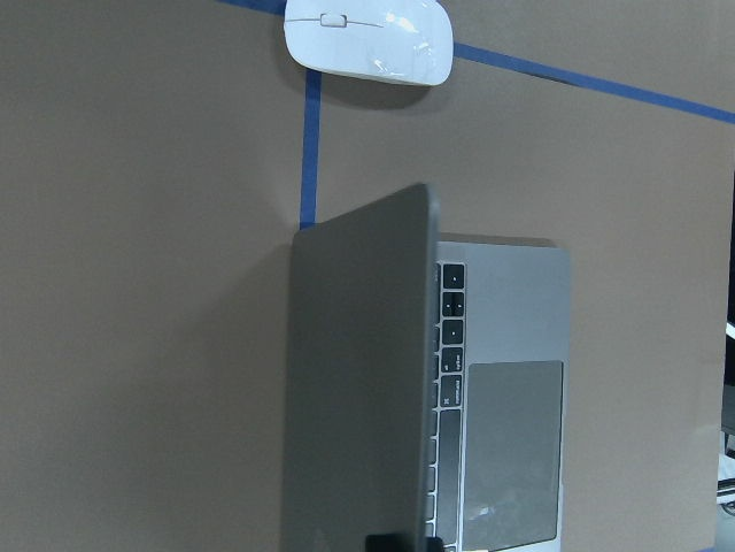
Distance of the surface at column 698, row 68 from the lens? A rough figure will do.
around 0.46 m
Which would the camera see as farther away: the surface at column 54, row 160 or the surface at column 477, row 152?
the surface at column 477, row 152
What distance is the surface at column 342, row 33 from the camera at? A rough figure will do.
around 0.32 m
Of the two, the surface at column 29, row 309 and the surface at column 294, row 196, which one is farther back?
the surface at column 294, row 196
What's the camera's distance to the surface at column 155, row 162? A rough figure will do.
around 0.30 m
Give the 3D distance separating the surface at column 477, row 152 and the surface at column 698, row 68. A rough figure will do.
around 0.24 m
